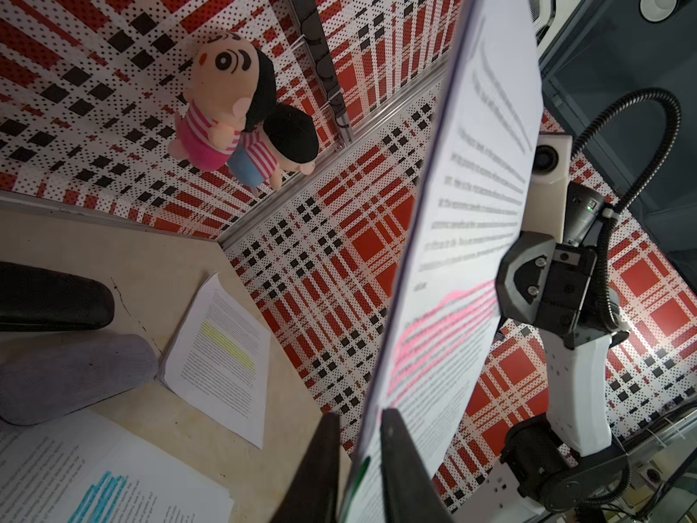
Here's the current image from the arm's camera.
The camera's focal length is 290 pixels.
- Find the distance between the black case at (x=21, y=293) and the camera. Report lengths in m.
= 0.307
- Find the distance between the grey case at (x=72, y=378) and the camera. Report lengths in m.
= 0.297
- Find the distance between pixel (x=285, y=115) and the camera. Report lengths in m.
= 0.544
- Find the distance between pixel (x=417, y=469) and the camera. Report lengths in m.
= 0.069
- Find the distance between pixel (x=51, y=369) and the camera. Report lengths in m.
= 0.287
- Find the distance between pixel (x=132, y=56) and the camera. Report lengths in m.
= 0.377
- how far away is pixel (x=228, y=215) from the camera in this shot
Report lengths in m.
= 0.816
